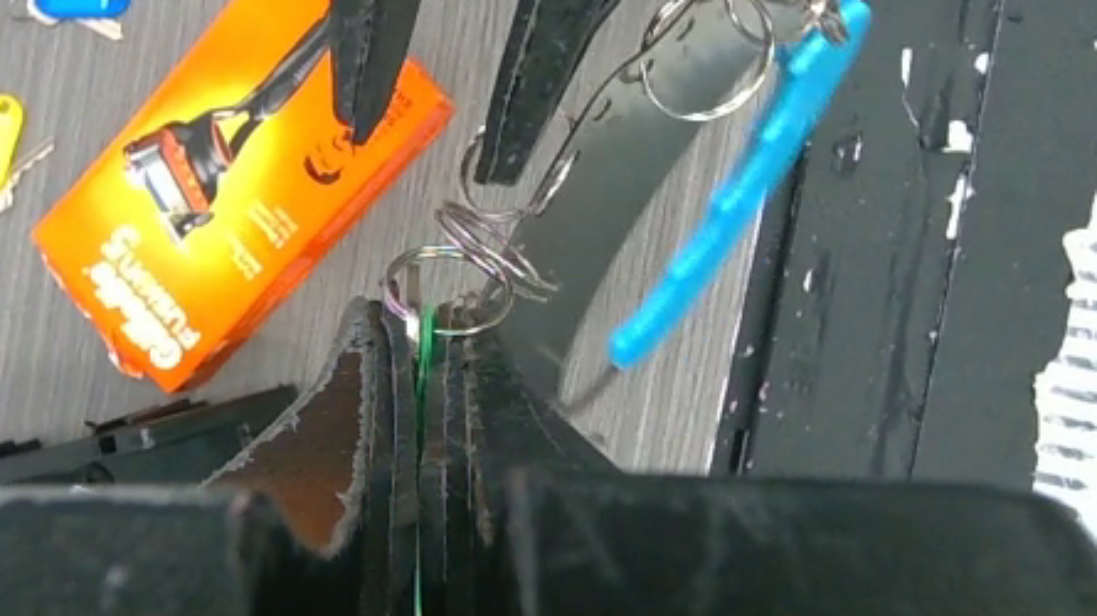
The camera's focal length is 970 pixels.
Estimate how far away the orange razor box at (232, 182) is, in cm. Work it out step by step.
Real size ~ 10.1 cm
Edges: (148, 104), (316, 260)
Size in pixels = sqrt((316 - 148)**2 + (260 - 104)**2) = 229 px
Depth = focal length * real size / size in pixels = 970 * 10.1 / 229 = 42.8 cm
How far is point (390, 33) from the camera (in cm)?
13.8
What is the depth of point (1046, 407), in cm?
35.8
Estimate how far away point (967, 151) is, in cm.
36.8
